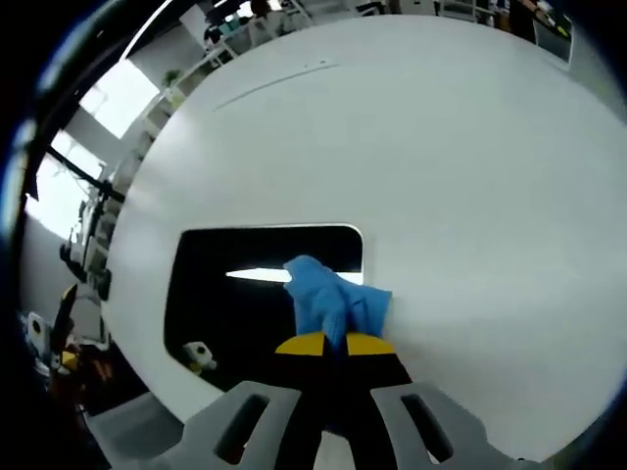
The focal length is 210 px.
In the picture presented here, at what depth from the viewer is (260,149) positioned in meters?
0.229

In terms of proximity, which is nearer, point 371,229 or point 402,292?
point 402,292

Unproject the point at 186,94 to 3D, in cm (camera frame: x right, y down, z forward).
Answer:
(-238.5, -248.8, 225.9)

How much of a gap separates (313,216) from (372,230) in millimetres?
50

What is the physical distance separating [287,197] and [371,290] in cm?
11.7

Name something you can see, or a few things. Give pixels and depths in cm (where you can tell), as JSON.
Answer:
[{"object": "mirror", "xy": [234, 323]}, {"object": "blue cloth", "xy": [333, 299], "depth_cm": 11.2}]

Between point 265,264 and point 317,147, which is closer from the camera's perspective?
point 265,264

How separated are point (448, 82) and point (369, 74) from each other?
0.378 ft

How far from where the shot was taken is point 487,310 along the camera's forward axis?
4.12 inches

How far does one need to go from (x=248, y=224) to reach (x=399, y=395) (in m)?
0.184

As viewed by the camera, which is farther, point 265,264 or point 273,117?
point 273,117

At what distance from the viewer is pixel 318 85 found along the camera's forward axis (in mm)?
251

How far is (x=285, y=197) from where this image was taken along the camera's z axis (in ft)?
0.616

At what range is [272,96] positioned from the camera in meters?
0.281

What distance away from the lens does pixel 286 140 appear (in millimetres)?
219

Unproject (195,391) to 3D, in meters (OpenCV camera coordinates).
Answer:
(-0.144, 0.167, 0.147)

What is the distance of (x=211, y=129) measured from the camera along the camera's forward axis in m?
0.316

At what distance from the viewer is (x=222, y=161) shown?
251 millimetres
